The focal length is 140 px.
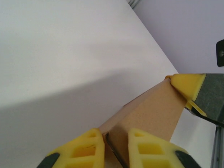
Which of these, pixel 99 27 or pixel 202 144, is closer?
pixel 99 27

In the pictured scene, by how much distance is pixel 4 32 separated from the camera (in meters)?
0.178

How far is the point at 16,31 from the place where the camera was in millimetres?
189

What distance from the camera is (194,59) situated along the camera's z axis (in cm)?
57.6

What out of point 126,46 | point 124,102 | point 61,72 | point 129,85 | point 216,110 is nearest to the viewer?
point 216,110

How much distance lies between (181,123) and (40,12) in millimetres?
413

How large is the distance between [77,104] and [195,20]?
0.565 m

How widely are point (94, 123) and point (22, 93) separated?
0.320 feet

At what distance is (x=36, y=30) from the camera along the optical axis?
21.3 centimetres

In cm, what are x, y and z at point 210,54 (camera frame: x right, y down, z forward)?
(38.0, -11.4, 54.1)

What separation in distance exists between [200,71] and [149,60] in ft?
0.905

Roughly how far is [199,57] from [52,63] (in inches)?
22.56

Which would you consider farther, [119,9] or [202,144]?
[119,9]

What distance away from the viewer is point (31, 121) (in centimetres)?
14.8

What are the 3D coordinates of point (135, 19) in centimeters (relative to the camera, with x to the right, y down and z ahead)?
(9.5, -26.3, 57.3)

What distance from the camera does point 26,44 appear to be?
189mm

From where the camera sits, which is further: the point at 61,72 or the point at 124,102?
the point at 124,102

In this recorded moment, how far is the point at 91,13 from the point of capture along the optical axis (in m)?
0.354

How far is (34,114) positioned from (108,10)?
0.394m

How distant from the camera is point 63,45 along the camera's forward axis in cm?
23.5

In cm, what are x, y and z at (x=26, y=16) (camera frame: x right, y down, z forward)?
(-13.0, -10.3, 21.3)

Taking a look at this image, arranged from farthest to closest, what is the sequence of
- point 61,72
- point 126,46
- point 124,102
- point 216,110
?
point 126,46, point 124,102, point 61,72, point 216,110

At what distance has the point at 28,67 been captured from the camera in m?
0.176
